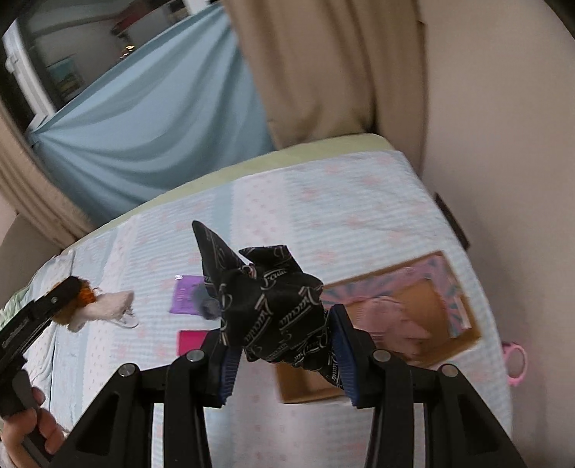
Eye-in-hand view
The spot at (153, 277) sits 61 centimeters from the camera.
The spot at (162, 361) sits 44 centimeters from the camera.
The spot at (409, 352) sits 32 centimeters from the camera.
